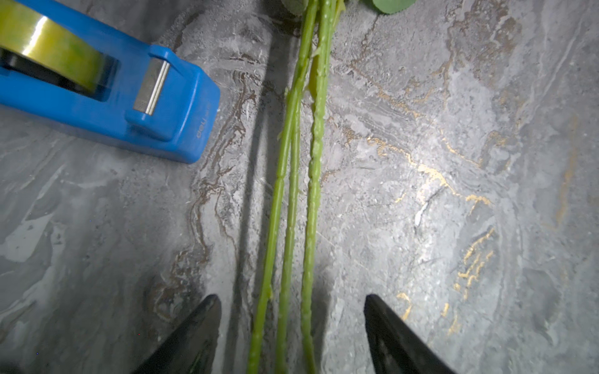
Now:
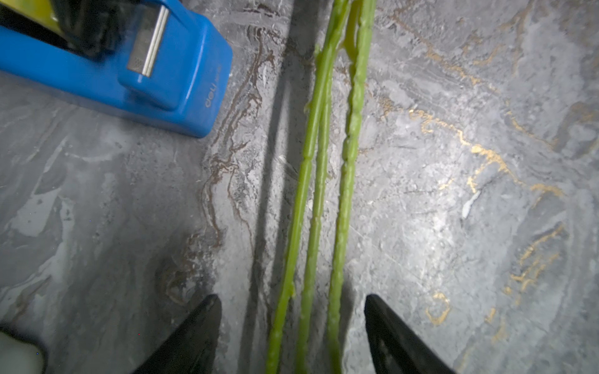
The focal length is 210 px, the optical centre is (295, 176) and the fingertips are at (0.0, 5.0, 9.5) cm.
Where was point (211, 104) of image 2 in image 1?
[201, 135]
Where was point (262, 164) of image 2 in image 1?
[246, 185]
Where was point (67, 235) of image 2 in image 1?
[56, 259]
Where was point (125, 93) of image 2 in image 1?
[127, 127]
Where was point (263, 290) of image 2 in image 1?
[247, 301]
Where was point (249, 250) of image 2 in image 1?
[233, 264]
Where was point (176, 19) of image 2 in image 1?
[174, 70]
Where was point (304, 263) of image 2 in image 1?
[280, 270]
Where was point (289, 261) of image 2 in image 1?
[266, 267]
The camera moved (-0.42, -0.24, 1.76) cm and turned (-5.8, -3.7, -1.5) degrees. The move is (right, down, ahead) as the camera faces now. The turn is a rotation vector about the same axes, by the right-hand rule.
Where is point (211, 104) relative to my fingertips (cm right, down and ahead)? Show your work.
Match in image 1: (201, 135)
Lens distortion: small
Without the rotation = (201, 135) rotated by (5.8, 3.7, 1.5) degrees = (216, 112)
Shift in y = 112 − 104 = 8 px, too small to triangulate
Estimated depth ≈ 10.3 cm
Right of the camera ≈ -4.1 cm
Down from the camera ≈ -3.3 cm
Offset = (right, down, depth) − fingertips = (-4.1, -3.3, 10.3) − (0.0, 5.0, 9.5) = (-4.1, -8.3, 0.8) cm
Between the fingers? no
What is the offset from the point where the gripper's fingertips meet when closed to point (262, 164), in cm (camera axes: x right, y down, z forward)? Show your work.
Match in image 1: (246, 185)
Lens distortion: small
Without the rotation = (246, 185) rotated by (5.8, 3.7, 1.5) degrees = (260, 163)
Shift in x = 260 − 262 = -2 px, too small to triangulate
Estimated depth ≈ 11.0 cm
Right of the camera = (x − centre x) × depth ÷ focal length = (262 − 295) × 11.0 ÷ 210 = -1.7 cm
Down from the camera = (y − centre y) × depth ÷ focal length = (164 − 176) × 11.0 ÷ 210 = -0.6 cm
Offset = (right, down, depth) − fingertips = (-1.7, -0.6, 11.0) − (0.0, 5.0, 9.5) = (-1.7, -5.6, 1.5) cm
Between the fingers? no
